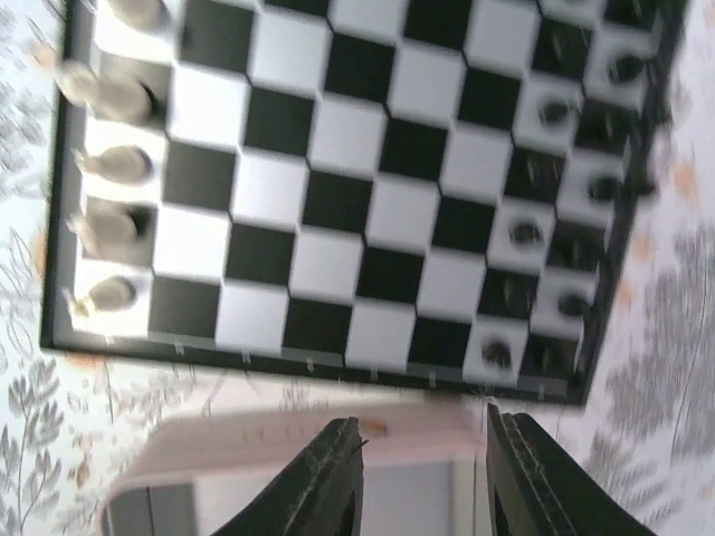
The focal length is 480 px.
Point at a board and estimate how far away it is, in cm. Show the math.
Pixel: (394, 145)
Edges: (56, 145), (637, 204)
Size in pixels = √((637 − 56)² + (204 − 145)²) = 584 px
Actual size ≈ 28.3 cm
Distance from the camera = focal length × actual size ÷ size in pixels = 480 × 28.3 ÷ 584 = 23.3 cm
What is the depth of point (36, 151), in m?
0.222
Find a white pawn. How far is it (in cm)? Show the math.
Pixel: (122, 164)
Edges: (80, 170), (150, 162)
Size in pixels = √((150 − 80)² + (170 − 162)²) = 70 px
Actual size ≈ 2.8 cm
Distance from the camera = focal length × actual size ÷ size in pixels = 480 × 2.8 ÷ 70 = 19.2 cm
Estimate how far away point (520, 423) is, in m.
0.088
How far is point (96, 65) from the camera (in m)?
0.205
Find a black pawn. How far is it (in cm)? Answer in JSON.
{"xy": [626, 67], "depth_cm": 24.4}
